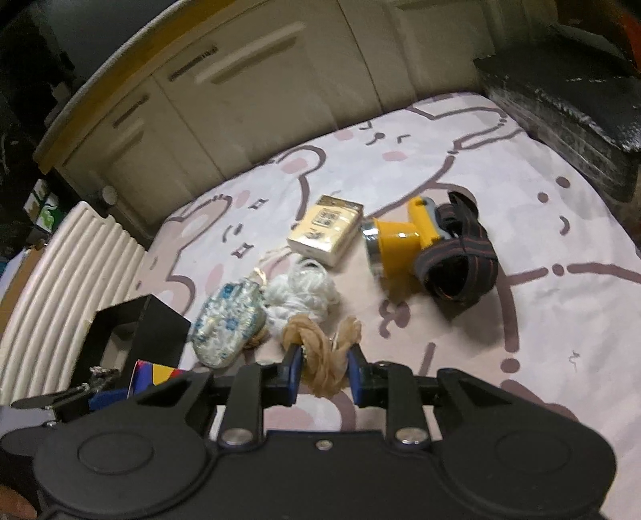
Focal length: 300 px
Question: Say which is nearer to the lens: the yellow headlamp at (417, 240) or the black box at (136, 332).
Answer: The yellow headlamp.

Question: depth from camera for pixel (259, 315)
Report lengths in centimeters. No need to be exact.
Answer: 28 centimeters.

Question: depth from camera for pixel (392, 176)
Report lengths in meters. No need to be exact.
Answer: 0.36 meters.

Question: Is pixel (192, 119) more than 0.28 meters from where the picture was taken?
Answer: Yes.

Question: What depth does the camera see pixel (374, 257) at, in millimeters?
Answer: 229 millimeters.

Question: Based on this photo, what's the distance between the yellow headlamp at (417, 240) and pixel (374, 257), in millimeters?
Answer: 38 millimeters.

